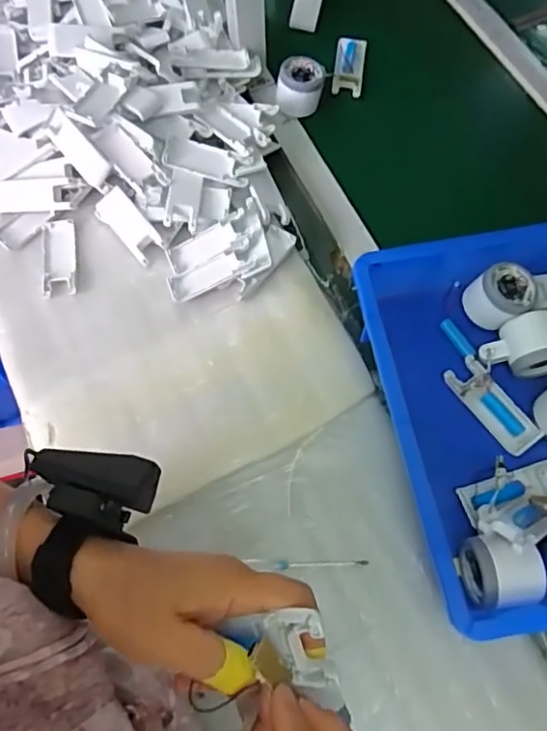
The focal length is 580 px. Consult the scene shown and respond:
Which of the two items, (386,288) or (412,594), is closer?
(412,594)

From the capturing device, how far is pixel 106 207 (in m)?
0.70

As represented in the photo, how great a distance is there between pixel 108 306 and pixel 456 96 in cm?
61.7

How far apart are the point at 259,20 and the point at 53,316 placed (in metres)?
0.46

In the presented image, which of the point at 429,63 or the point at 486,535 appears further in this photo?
the point at 429,63

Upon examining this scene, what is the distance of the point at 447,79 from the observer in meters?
0.87

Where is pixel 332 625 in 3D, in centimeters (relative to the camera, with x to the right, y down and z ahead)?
(5.2, 23.4, 53.4)

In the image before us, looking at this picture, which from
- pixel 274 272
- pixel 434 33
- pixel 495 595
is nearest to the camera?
pixel 495 595

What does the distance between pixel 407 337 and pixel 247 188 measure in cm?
26.2

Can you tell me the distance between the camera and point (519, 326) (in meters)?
0.60

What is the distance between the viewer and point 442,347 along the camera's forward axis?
2.030 feet

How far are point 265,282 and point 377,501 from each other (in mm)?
265

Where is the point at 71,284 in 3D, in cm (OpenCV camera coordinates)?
(-23.2, -9.4, 65.4)

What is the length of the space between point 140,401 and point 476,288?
1.236ft

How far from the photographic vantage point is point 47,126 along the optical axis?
68.6 centimetres

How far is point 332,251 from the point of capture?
2.228ft

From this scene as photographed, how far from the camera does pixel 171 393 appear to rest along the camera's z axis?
61.6 cm

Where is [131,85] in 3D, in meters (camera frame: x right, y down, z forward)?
(-0.168, -0.331, 0.670)

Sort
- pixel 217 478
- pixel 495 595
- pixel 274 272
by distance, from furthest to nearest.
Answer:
pixel 274 272 → pixel 217 478 → pixel 495 595

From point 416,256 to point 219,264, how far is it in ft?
0.71

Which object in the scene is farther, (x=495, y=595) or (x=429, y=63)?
(x=429, y=63)

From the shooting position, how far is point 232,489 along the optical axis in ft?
1.91

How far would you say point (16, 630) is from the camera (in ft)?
0.94
